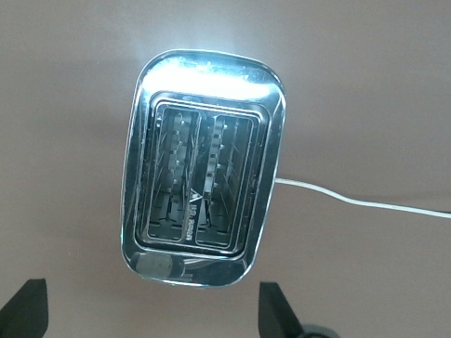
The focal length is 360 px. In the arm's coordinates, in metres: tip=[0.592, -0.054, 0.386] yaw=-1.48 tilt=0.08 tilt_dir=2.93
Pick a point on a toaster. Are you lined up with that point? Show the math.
Toaster: at (201, 180)
Spot straight below the gripper: (174, 160)
Error right in the picture: about 0.029 m
Error up in the picture: about -0.003 m
Picture right, in the arm's axes = (cos(yaw), sin(yaw)) = (cos(-1.48), sin(-1.48)) = (0.091, -0.996)
Picture up, in the arm's axes = (-sin(yaw), cos(yaw)) = (0.996, 0.091)
Move = error right * picture right + error up * picture up = 0.029 * (0.091, -0.996) + (-0.003) * (0.996, 0.091) = (0.000, -0.029) m
New position = tip + move = (0.592, -0.054) + (0.000, -0.029) = (0.592, -0.083) m
Length of the move = sqrt(0.000^2 + (-0.029)^2) = 0.029 m
Lined up (within 0.02 m)? 0.029 >= 0.02, so no
